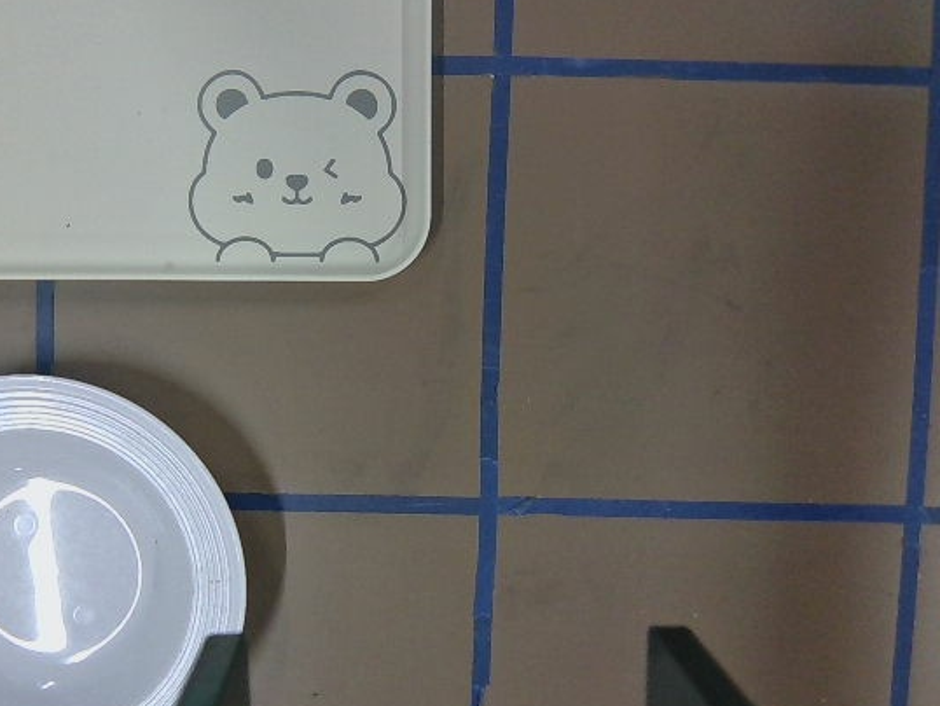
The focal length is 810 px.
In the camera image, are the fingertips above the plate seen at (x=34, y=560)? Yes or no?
no
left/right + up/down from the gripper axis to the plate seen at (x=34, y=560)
left by 0.205 meters, down by 0.079 meters
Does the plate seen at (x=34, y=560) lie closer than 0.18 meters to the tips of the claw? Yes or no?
no
